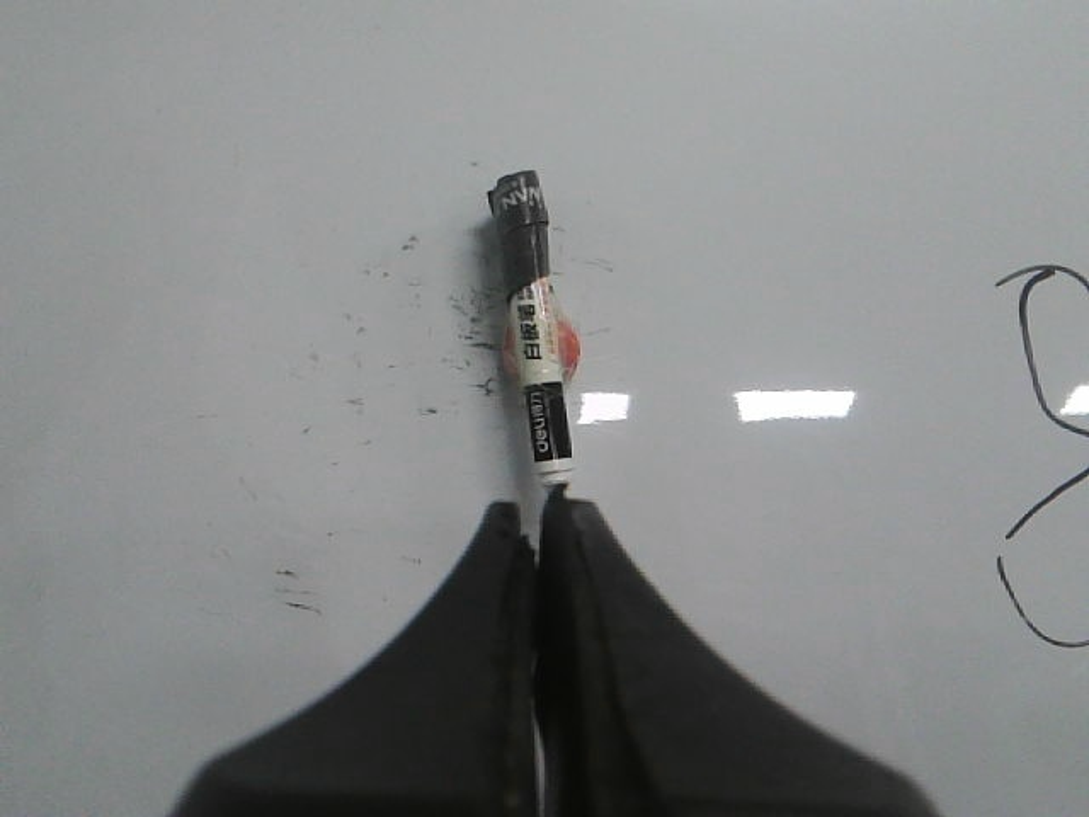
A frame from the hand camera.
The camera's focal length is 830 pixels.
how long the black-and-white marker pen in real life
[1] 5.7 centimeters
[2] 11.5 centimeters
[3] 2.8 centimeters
2
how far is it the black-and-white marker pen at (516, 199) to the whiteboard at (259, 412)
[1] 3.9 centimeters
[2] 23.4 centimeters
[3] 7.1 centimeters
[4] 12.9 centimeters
4
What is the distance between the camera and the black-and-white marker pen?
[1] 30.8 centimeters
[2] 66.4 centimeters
1
